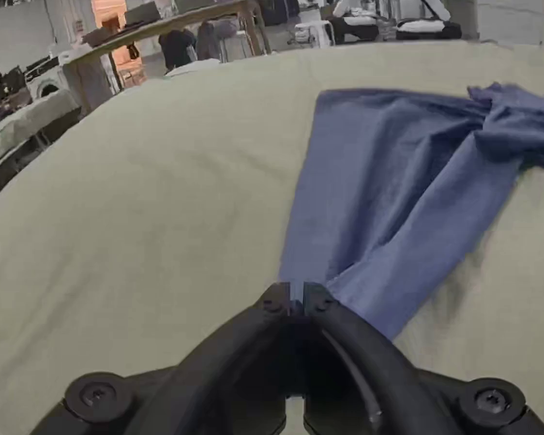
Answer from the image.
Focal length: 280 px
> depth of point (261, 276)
8.6 in
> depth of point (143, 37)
59.0 in
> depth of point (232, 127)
17.4 in
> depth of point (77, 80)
68.7 in
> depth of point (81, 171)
18.2 in
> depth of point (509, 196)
7.9 in
